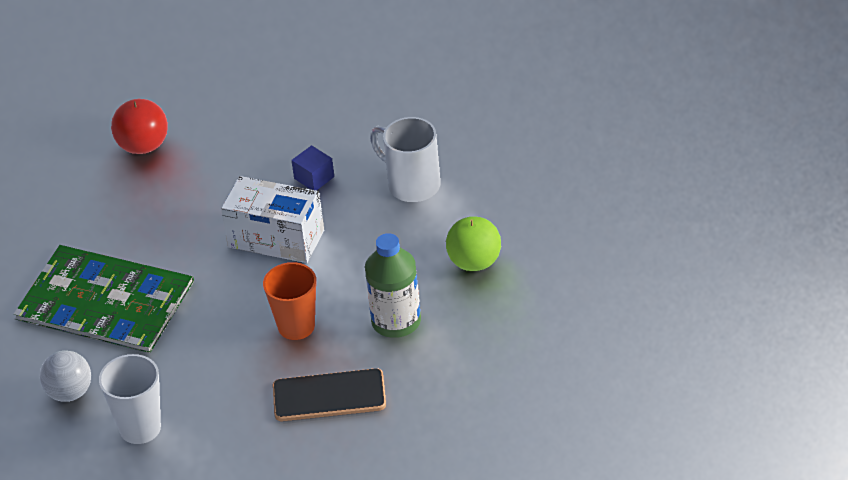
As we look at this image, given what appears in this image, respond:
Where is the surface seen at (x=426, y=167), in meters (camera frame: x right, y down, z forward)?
(0.003, -0.100, 3.681)

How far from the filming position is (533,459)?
11.064 ft

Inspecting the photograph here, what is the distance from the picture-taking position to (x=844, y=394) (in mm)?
3413

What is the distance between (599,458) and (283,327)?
0.467 metres

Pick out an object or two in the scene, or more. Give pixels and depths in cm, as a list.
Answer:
- block (313, 168): 372.8 cm
- cup (292, 299): 348.1 cm

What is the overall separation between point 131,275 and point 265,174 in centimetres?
26.4

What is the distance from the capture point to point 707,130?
378.0cm

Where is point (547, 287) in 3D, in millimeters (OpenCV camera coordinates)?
(166, 64, 3584)

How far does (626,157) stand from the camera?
375.3 cm

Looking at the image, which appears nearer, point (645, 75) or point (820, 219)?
point (820, 219)

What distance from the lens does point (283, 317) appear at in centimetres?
351.2

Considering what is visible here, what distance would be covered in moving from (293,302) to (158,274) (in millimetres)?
248

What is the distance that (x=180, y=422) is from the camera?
3458 mm

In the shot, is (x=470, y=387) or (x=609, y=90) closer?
(x=470, y=387)

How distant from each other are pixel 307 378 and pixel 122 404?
258 millimetres

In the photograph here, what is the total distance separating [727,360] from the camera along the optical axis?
11.378 ft

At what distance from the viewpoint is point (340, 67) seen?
154.78 inches

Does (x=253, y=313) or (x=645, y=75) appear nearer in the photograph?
(x=253, y=313)
